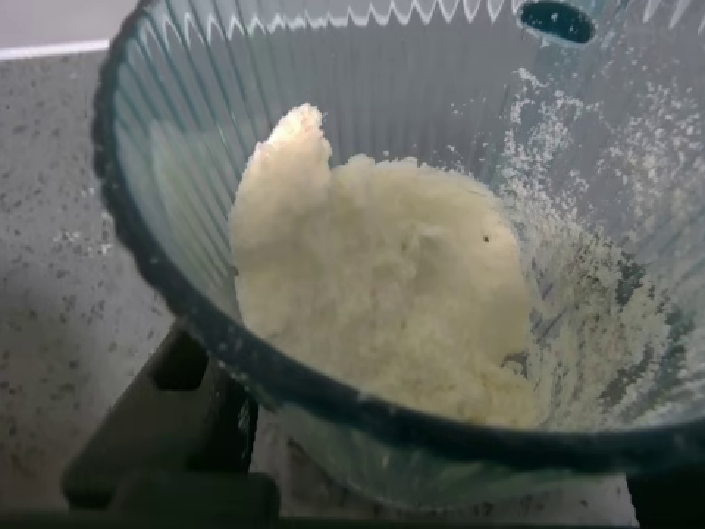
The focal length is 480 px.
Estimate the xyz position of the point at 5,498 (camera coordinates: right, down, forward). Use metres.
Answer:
(-0.090, 0.061, 0.130)

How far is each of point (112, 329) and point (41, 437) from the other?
0.034m

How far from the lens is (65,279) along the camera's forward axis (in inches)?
6.35

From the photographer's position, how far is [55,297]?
0.519ft

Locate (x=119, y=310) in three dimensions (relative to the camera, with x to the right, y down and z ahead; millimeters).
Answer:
(-73, 15, 156)

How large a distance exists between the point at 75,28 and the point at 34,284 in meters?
0.119

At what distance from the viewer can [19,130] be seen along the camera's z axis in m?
0.193

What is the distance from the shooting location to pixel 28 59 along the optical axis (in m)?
0.214

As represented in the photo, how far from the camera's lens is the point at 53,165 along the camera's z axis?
0.184 m

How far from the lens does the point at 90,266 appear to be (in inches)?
6.44

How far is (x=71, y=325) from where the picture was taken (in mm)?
154

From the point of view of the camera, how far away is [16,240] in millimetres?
169

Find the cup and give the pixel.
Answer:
(481, 250)

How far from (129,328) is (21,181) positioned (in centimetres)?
7.6
